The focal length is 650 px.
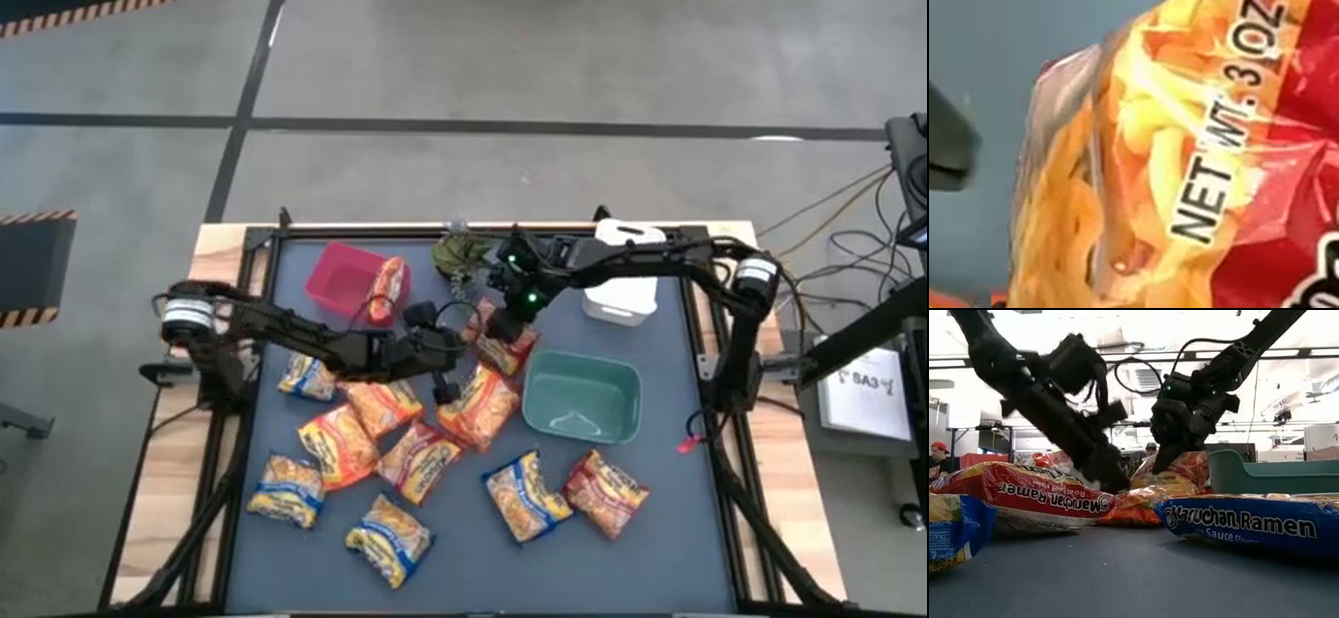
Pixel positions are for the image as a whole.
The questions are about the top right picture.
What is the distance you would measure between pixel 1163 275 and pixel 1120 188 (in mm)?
10

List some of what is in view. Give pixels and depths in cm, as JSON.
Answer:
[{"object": "red Maruchan packet", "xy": [1234, 210], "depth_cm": 6.7}]

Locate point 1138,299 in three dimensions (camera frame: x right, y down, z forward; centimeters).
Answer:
(0.0, 1.5, 6.6)

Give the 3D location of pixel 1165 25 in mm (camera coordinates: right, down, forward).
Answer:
(3, -14, 77)

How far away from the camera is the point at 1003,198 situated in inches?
8.26

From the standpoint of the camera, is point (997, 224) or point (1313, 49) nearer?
point (1313, 49)

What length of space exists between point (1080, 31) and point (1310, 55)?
0.466 ft

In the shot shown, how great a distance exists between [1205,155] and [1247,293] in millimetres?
15

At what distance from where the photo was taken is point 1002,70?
21.8cm

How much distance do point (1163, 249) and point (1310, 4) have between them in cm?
3.0

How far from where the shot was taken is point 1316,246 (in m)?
0.067

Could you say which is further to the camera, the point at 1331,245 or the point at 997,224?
the point at 997,224

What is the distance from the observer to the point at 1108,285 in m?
0.068

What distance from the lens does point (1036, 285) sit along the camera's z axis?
0.262 feet

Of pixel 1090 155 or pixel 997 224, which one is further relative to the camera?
pixel 997 224

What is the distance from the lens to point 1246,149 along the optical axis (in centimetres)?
6.9

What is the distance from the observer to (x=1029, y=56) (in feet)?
0.701

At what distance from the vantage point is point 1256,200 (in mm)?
67
